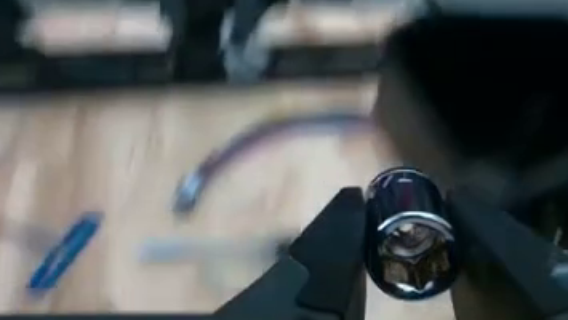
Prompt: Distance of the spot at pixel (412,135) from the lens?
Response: Maybe 18.6cm.

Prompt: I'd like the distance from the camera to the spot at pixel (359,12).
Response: Depth: 77.3cm.

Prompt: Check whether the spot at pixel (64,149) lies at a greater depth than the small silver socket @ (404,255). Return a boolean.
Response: true

